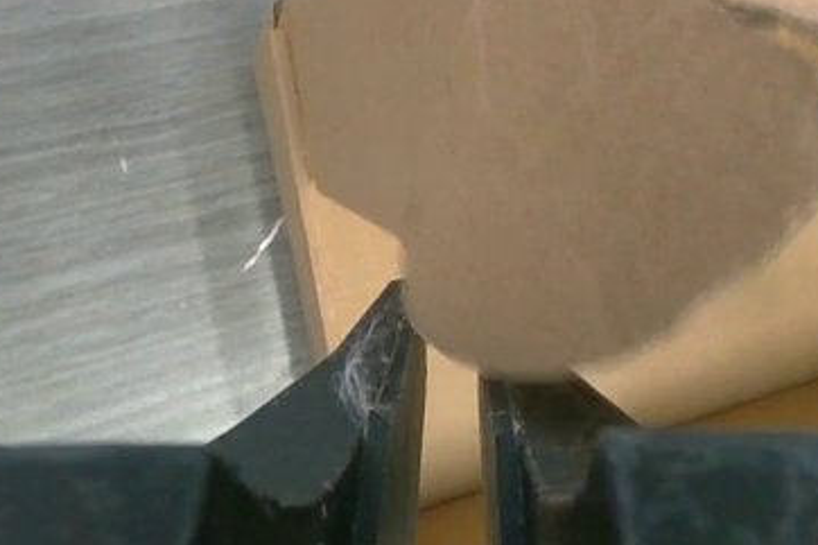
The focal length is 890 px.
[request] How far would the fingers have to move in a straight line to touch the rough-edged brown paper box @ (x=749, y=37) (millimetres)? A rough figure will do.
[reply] 84 millimeters
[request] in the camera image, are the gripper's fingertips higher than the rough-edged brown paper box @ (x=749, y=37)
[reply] no
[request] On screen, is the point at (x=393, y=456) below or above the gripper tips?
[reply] below
